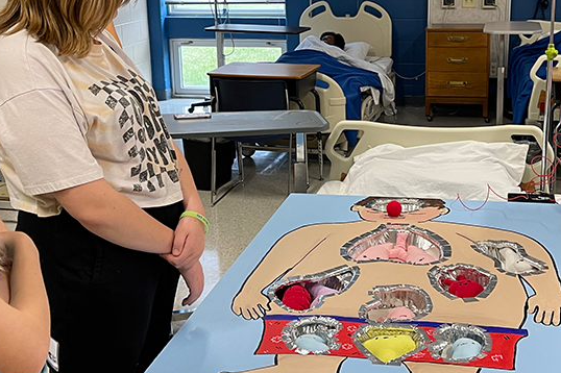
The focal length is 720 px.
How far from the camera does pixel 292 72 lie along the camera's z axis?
14.8 feet

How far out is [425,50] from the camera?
6.20 m

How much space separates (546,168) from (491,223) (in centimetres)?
56

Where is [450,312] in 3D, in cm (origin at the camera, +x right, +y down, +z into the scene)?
(36, 26, 151)

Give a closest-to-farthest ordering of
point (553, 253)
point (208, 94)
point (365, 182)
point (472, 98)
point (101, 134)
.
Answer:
point (101, 134) < point (553, 253) < point (365, 182) < point (472, 98) < point (208, 94)

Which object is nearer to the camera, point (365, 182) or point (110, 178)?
point (110, 178)

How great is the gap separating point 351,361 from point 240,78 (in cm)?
336

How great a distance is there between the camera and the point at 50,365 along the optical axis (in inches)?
53.3

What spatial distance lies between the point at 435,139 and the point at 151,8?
505 cm

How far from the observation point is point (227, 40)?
741 cm

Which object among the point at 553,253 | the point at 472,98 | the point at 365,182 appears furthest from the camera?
the point at 472,98

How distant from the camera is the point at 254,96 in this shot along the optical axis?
455 cm

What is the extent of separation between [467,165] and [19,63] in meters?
1.73

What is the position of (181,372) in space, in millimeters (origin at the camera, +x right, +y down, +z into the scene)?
(-177, 337, 1355)

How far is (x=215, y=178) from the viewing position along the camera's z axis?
14.4ft

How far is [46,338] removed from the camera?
962 mm

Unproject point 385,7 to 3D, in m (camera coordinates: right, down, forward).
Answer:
(0.97, -1.66, 6.57)

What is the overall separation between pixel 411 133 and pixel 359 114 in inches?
91.1

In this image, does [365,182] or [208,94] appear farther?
[208,94]

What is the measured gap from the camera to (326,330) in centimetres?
147

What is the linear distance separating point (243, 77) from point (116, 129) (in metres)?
3.18

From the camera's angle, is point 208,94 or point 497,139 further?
point 208,94

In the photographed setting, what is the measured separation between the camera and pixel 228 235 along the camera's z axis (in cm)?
387
